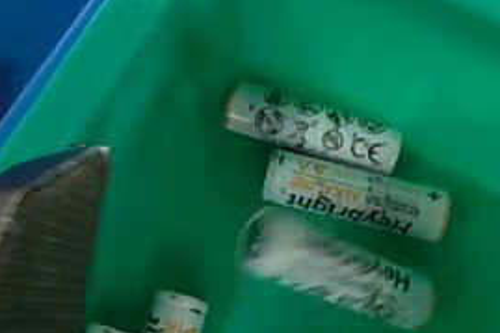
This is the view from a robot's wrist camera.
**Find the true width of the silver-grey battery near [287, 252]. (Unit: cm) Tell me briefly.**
Around 1.7cm across.

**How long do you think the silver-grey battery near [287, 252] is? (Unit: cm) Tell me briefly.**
It's about 5.7cm long.

